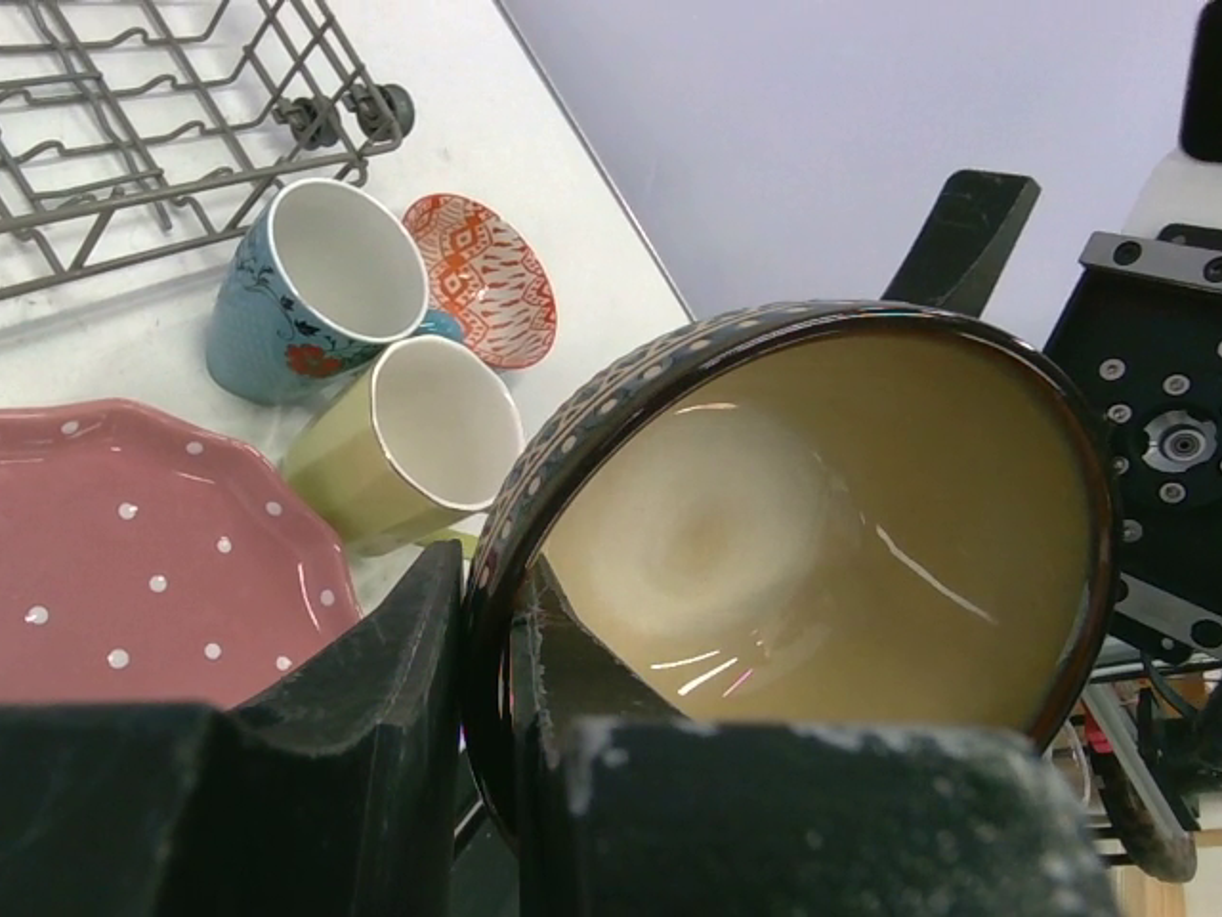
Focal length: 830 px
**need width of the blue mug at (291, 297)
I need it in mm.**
Approximately 103 mm.

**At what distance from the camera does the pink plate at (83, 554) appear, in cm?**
Depth: 30.2 cm.

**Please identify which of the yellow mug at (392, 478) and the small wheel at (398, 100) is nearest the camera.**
I'd say the yellow mug.

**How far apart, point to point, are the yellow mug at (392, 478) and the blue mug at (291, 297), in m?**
I get 0.086 m.

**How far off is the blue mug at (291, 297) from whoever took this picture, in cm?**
I'd say 34.1 cm.

